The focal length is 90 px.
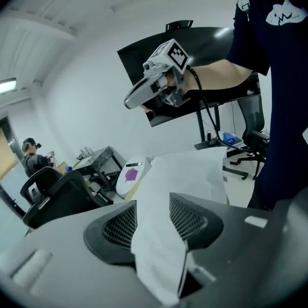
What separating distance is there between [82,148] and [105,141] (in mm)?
591

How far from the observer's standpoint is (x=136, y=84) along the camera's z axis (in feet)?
0.653

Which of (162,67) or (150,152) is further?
(150,152)

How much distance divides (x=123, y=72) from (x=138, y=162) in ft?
3.984

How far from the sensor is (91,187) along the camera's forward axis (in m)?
0.844

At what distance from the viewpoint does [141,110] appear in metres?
1.100

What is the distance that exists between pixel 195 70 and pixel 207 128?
44.42 inches

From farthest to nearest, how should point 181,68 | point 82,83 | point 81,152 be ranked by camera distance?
point 81,152 → point 82,83 → point 181,68

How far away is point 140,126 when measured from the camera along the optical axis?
47.67 inches

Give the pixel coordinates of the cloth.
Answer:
[187, 174]

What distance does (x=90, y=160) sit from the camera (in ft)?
3.959

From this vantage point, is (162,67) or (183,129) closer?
(162,67)

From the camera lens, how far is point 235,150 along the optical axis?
4.049 ft

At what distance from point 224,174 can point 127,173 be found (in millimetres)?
1360

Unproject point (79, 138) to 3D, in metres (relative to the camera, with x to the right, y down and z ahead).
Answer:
(-1.391, -0.287, 1.390)

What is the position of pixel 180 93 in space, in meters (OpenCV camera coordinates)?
(0.069, -0.156, 0.203)

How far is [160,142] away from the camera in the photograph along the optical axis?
1.321 m

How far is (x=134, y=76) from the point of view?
21.43 inches
